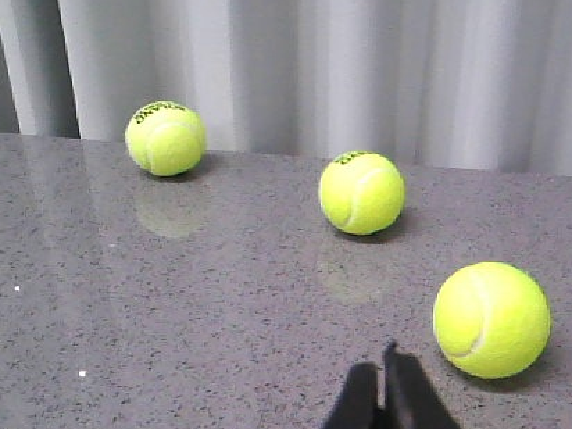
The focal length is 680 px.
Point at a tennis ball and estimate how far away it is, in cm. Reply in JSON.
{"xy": [490, 308], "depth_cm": 36.9}
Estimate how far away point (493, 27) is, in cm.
62.0
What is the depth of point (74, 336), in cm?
41.7
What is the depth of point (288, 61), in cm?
67.6
